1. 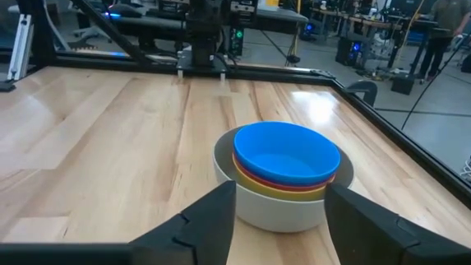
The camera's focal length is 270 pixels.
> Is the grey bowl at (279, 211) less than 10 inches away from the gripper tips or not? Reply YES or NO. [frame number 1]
YES
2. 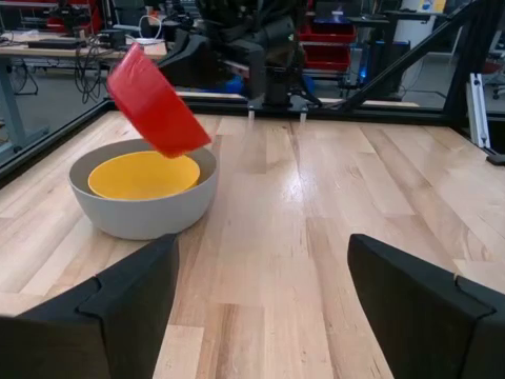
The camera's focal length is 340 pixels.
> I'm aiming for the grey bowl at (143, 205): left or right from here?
To center on the grey bowl at (143, 205), the arm must translate left.
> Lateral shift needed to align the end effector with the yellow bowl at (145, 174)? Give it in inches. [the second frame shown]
The sideways correction needed to align the end effector with the yellow bowl at (145, 174) is 4.7 inches to the left.
